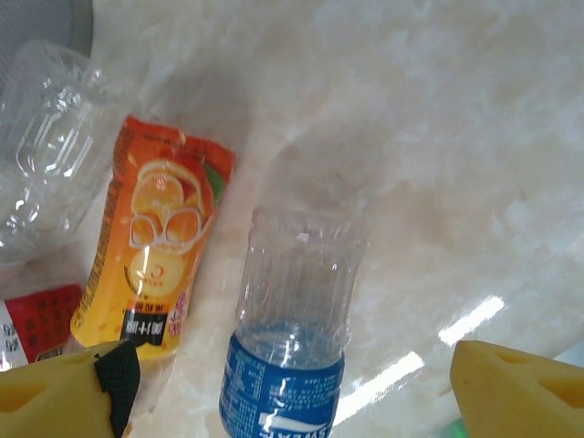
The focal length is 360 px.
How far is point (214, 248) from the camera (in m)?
0.237
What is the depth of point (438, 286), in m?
0.212
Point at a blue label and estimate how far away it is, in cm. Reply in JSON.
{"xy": [268, 401], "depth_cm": 16.5}
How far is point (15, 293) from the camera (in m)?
0.207
